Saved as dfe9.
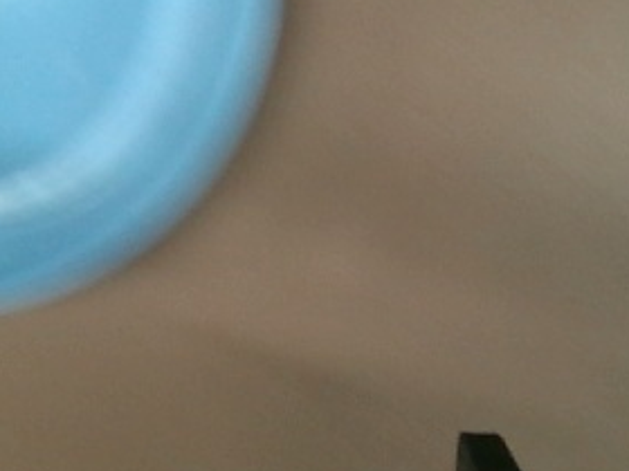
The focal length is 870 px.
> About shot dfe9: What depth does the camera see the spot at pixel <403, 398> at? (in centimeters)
Measured from the camera, the spot at pixel <403, 398> is 29.1 centimetres away.
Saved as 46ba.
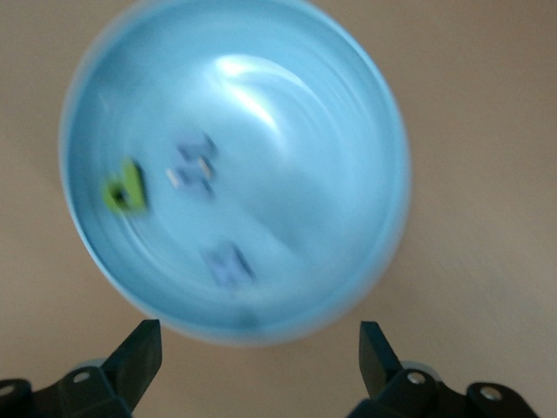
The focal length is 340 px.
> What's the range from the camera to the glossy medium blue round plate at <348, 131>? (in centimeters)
The estimated depth of the glossy medium blue round plate at <348, 131> from the camera is 19.3 centimetres.
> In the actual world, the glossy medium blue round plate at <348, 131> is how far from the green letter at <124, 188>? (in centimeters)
The distance from the glossy medium blue round plate at <348, 131> to the green letter at <124, 188> is 14.4 centimetres.
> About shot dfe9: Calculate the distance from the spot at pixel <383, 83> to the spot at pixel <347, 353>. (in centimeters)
In the real scene, the spot at pixel <383, 83> and the spot at pixel <347, 353> are separated by 8.7 centimetres, point to point.
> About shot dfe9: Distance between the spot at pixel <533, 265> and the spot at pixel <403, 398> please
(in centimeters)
In the real scene, the spot at pixel <533, 265> and the spot at pixel <403, 398> are separated by 6.0 centimetres, point to point.
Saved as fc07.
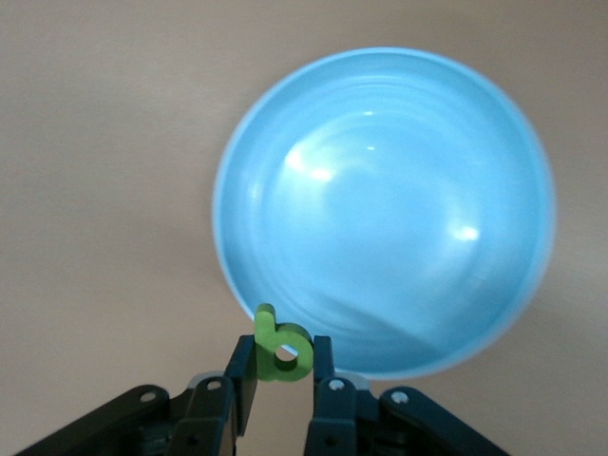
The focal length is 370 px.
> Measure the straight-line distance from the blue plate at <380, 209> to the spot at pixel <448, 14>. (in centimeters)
distance from the blue plate at <380, 209> to the spot at pixel <448, 14> is roughly 13.0 centimetres
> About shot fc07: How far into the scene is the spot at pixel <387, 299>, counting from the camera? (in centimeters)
Judging by eye, the spot at pixel <387, 299> is 24.6 centimetres from the camera.
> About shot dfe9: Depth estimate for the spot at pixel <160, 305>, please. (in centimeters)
The z-distance from the camera to the spot at pixel <160, 305> is 27.7 centimetres.
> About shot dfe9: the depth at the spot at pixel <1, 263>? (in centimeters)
Measured from the camera, the spot at pixel <1, 263> is 25.2 centimetres away.
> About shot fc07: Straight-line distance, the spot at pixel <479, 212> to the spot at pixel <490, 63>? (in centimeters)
The spot at pixel <479, 212> and the spot at pixel <490, 63> are 9.4 centimetres apart.
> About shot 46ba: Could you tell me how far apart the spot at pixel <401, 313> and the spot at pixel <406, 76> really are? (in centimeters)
The spot at pixel <401, 313> and the spot at pixel <406, 76> are 14.9 centimetres apart.
